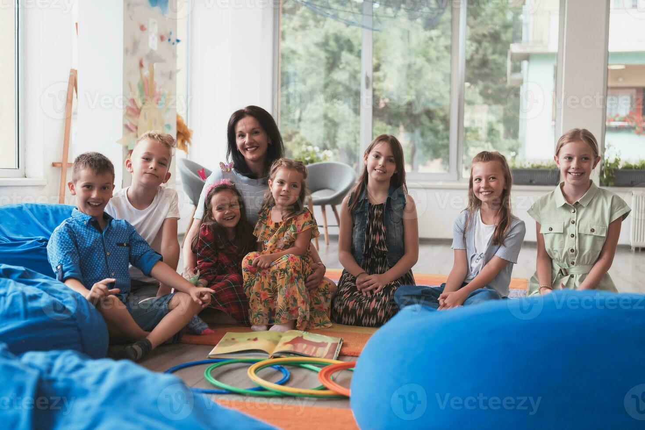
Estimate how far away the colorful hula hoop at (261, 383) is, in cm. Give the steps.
Edges: (206, 368), (318, 370)
Physical span: about 30.3 cm
Apparent span = sqrt((318 - 206)^2 + (370 - 368)^2) = 112 px
Focal length: about 600 px
Distance = focal length * physical span / apparent span = 600 * 30.3 / 112 = 162.3 cm
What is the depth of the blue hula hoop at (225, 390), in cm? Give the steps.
Edges: (165, 373), (290, 373)
Physical span: about 37.3 cm
Apparent span = 290 - 165 = 125 px
Distance = focal length * physical span / apparent span = 600 * 37.3 / 125 = 179.0 cm
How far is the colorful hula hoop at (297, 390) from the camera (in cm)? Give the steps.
Edges: (247, 369), (342, 394)
Physical span: about 26.3 cm
Apparent span = sqrt((342 - 247)^2 + (394 - 369)^2) = 98 px
Distance = focal length * physical span / apparent span = 600 * 26.3 / 98 = 161.0 cm
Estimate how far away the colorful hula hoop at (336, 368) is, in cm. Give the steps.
Edges: (320, 369), (353, 369)
Physical span: about 9.5 cm
Apparent span = 353 - 320 = 33 px
Distance = focal length * physical span / apparent span = 600 * 9.5 / 33 = 172.7 cm
